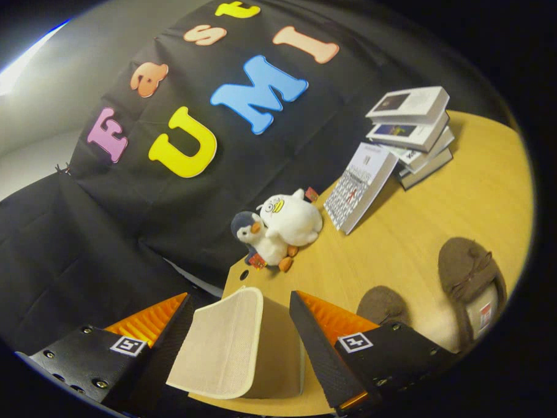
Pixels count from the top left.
**Question:** If you measured from the camera, would the spot at pixel 304,211 or the spot at pixel 295,125 be closer?
**Answer:** The spot at pixel 304,211 is closer.

**Question:** Compute the depth difference, the spot at pixel 327,127 minus the spot at pixel 355,225.
**Answer:** Close to 28.6 centimeters.

**Question:** How far off is the spot at pixel 190,237 from whoever took this picture?
**Answer:** Depth: 101.8 centimeters.

**Question:** Can you measure the spot at pixel 295,125 to the spot at pixel 327,127?
**Answer:** Around 14.0 centimeters.

**Question:** Give the depth of the spot at pixel 160,273 relative to the camera.
**Answer:** About 94.6 centimeters from the camera.

**Question:** Looking at this photo, what's the depth of the spot at pixel 211,285?
**Answer:** Looks like 115.8 centimeters.

**Question:** How far apart are the spot at pixel 211,285 and the spot at pixel 355,225 in real space, point to point?
**Answer:** Estimated: 103.6 centimeters.

